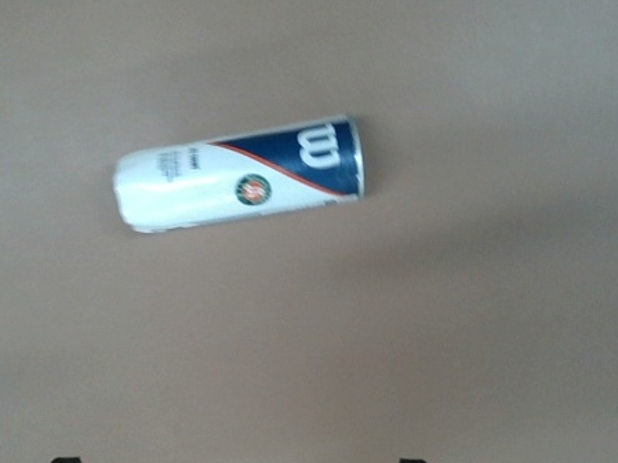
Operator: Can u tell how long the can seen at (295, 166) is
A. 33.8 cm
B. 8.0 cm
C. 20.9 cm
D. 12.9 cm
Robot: C
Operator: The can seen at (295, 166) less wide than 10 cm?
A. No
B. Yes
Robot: B
